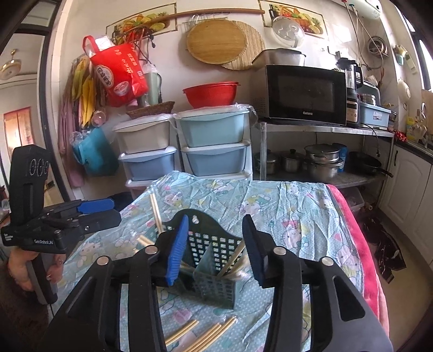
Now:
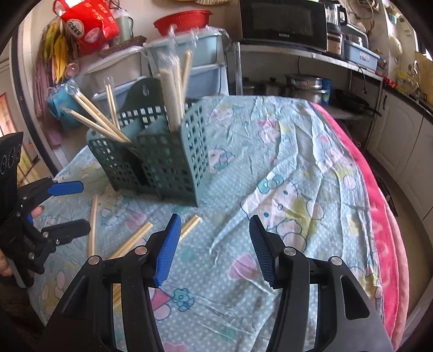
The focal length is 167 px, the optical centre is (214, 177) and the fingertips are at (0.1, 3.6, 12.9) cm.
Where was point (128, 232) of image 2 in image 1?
[177, 324]
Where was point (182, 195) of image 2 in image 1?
[222, 301]
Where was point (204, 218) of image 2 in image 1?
[239, 318]
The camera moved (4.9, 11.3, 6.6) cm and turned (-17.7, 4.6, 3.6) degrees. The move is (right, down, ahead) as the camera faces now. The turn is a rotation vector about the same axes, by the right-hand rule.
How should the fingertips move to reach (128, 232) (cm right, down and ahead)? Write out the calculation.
Match in image 1: (177, 324)
Lens distortion: too large to triangulate
Estimated depth ≈ 19.8 cm
Right of the camera ≈ -11.8 cm
Down from the camera ≈ 7.5 cm
Offset = (right, down, depth) − fingertips = (-11.8, 7.5, 19.8) − (0.1, 3.6, 12.9) = (-11.9, 3.9, 6.9) cm
Is that point where the fingertips would close? no
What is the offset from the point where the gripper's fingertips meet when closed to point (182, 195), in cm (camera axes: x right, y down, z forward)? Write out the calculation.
Match in image 1: (222, 301)
Lens distortion: too large to triangulate
Estimated depth ≈ 22.6 cm
Right of the camera = (x − centre x) × depth / focal length = (182 − 214) × 22.6 / 167 = -4.3 cm
Down from the camera = (y − centre y) × depth / focal length = (195 − 177) × 22.6 / 167 = 2.4 cm
Offset = (right, down, depth) − fingertips = (-4.3, 2.4, 22.6) − (0.1, 3.6, 12.9) = (-4.4, -1.2, 9.7) cm
Is that point where the fingertips would close? no
